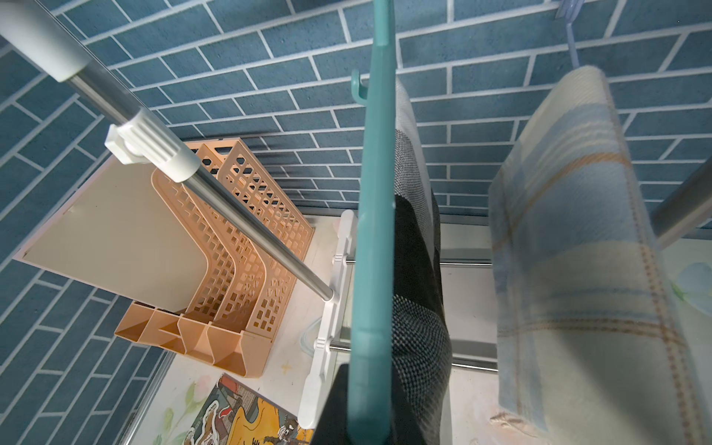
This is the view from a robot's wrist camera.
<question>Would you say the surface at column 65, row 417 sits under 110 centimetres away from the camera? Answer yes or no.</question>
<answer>Yes.</answer>
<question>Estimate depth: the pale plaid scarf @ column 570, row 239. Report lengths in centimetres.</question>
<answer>The range from the camera to the pale plaid scarf @ column 570, row 239 is 16.8 centimetres.</answer>
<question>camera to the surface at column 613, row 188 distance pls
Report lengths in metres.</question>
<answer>The surface at column 613, row 188 has a depth from the camera of 0.153 metres.</answer>
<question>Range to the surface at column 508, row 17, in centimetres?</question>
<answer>In camera coordinates, the surface at column 508, row 17 has a depth of 26.4 centimetres.</answer>
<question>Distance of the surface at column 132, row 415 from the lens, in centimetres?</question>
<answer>Seen from the camera, the surface at column 132, row 415 lies at a depth of 56.0 centimetres.</answer>
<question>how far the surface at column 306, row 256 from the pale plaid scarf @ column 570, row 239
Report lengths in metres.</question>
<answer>A straight line from the surface at column 306, row 256 to the pale plaid scarf @ column 570, row 239 would be 0.514 metres long.</answer>
